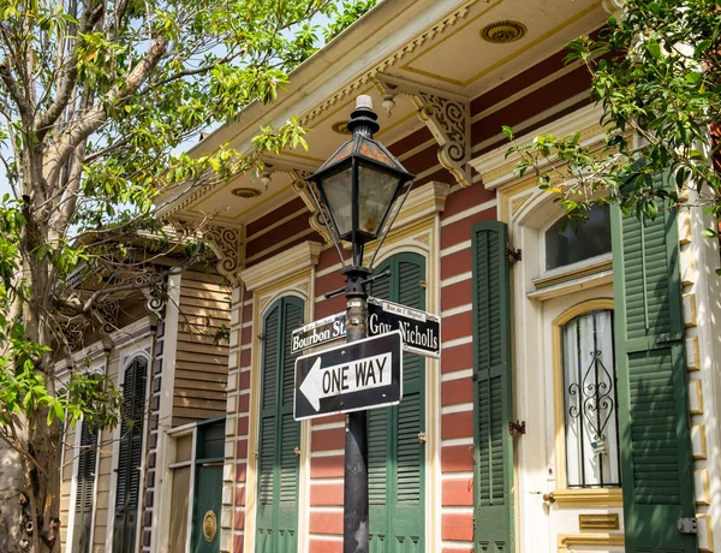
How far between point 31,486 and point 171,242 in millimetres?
4871

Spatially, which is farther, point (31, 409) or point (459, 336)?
point (459, 336)

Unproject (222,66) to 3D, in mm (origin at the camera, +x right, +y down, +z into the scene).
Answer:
(-1267, -1931, 9398)

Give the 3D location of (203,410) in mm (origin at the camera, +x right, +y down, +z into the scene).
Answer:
(-2292, 1958, 14914)

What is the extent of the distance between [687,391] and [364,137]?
2.71 m

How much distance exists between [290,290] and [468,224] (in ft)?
10.5

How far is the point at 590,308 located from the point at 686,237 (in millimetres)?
1313

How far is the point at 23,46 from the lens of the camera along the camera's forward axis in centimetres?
889

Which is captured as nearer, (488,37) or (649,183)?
(649,183)

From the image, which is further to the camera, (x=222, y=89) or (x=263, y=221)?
(x=263, y=221)

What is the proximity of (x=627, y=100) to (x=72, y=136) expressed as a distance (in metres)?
5.54

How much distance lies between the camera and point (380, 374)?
15.7 feet

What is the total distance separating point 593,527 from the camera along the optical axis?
7297 millimetres

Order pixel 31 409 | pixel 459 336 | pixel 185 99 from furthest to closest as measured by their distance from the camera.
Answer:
pixel 185 99 → pixel 459 336 → pixel 31 409

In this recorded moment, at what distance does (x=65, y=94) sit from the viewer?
903cm

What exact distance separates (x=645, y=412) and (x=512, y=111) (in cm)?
302

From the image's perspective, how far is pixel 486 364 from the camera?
322 inches

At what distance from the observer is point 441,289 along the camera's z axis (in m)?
8.98

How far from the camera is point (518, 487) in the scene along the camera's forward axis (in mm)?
7727

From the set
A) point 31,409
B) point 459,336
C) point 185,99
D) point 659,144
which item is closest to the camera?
point 659,144

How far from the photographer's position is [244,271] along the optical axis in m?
12.3

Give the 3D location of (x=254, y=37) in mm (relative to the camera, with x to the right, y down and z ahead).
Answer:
(-1067, -2392, 10234)

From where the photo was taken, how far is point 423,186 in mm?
9141
